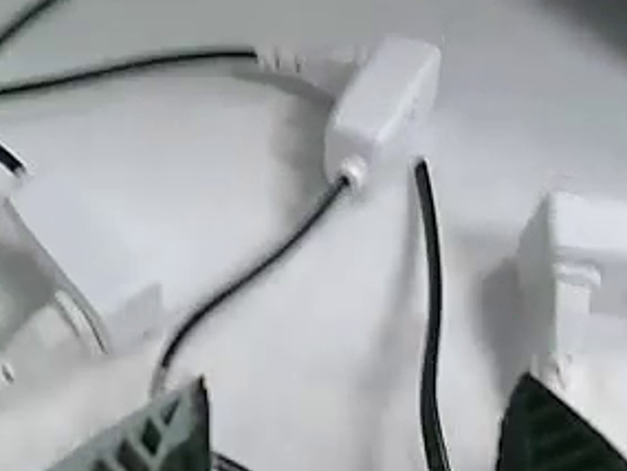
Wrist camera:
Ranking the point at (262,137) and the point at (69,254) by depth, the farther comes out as the point at (262,137).
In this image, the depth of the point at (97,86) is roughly two hundred sixty-eight millimetres.
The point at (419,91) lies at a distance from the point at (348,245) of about forty-four millimetres.
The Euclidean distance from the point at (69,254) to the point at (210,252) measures thirty-nine millimetres.
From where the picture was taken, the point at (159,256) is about two hundred forty-five millimetres away.
